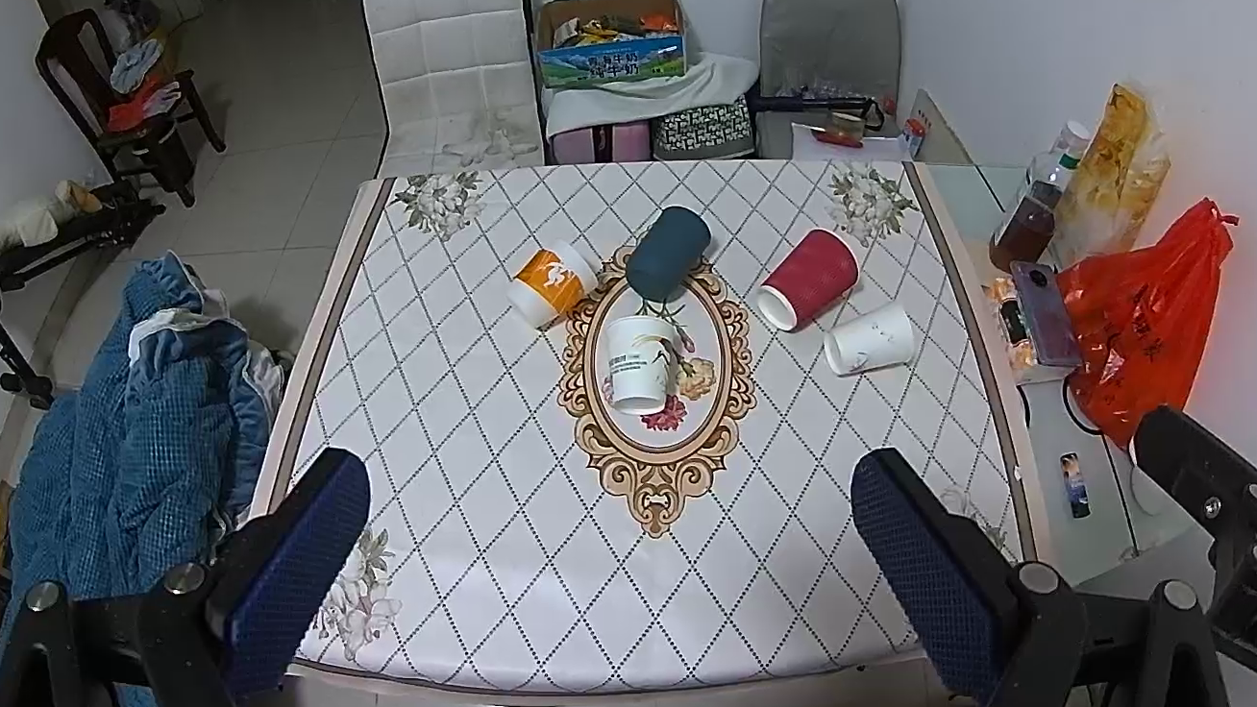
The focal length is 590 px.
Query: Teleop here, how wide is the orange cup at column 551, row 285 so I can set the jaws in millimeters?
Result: 97 mm, roughly.
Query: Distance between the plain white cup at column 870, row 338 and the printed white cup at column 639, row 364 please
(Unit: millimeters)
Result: Somewhere around 255 mm.
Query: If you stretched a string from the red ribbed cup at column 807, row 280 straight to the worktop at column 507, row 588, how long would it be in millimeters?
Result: My estimate is 458 mm.
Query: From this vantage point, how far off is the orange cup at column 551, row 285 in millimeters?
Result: Looks like 654 mm.
